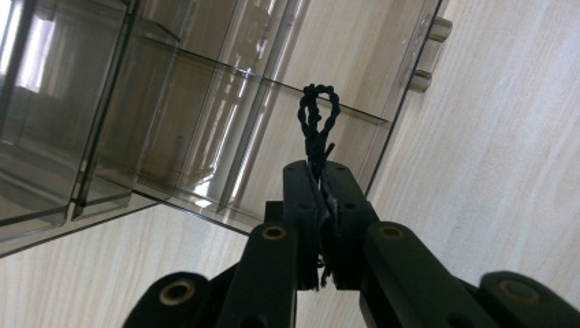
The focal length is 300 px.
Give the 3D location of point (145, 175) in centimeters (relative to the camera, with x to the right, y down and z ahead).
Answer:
(-8.6, 0.7, 17.6)

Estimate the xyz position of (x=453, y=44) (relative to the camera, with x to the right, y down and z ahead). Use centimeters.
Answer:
(8.4, -6.2, 15.2)

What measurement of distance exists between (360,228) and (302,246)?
1.5 cm

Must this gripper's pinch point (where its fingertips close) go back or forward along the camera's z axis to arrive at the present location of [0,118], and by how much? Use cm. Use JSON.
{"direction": "back", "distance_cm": 3.8}

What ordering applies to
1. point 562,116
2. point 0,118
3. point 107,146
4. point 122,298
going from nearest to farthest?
point 0,118
point 107,146
point 562,116
point 122,298

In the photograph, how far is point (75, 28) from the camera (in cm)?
8.7

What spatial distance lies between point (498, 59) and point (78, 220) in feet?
0.67

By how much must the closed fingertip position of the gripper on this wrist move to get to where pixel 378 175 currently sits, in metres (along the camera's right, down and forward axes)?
(0.038, -0.001, 0.048)

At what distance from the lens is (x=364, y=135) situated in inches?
6.32

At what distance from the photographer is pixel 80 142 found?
0.328 ft

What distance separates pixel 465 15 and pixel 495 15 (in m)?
0.01

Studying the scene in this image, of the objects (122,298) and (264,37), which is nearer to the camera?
(264,37)

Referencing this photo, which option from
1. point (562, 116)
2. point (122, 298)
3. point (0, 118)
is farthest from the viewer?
point (122, 298)

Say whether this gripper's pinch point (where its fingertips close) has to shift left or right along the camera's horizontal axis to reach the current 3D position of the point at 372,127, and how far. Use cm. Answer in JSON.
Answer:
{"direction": "right", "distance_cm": 3.5}

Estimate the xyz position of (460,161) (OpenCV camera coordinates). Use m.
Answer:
(0.090, -0.001, 0.156)

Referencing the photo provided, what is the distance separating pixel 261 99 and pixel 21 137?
0.10 m

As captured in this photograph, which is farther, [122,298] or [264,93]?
[122,298]

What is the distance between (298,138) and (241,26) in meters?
0.07

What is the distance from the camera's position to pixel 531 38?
14.8 centimetres

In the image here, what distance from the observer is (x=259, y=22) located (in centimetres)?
16.0

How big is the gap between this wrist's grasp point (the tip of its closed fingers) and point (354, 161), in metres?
0.06

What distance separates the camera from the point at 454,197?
158 mm

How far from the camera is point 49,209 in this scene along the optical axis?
9.8 cm

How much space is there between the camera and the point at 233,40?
16.3cm

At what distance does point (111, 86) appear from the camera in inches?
4.07

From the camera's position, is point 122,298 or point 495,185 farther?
point 122,298

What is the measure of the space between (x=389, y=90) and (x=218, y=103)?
0.09 metres
